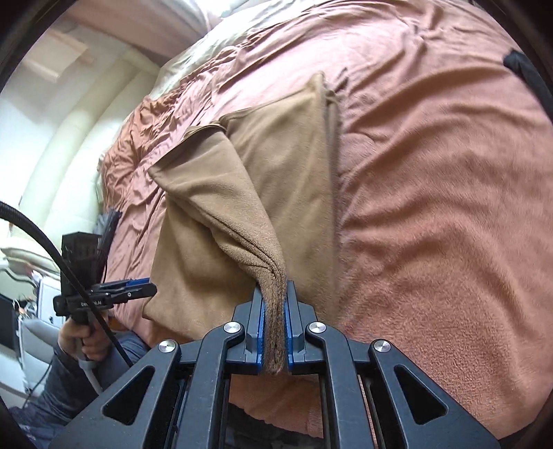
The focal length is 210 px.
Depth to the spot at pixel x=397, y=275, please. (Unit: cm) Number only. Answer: 14.1
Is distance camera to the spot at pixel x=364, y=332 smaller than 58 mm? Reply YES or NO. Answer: NO.
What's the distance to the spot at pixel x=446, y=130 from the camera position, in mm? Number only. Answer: 139
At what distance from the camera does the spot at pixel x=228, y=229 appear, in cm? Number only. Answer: 15.6
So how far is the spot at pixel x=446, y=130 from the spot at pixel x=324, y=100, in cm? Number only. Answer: 14.5
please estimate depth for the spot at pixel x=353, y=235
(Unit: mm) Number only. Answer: 169
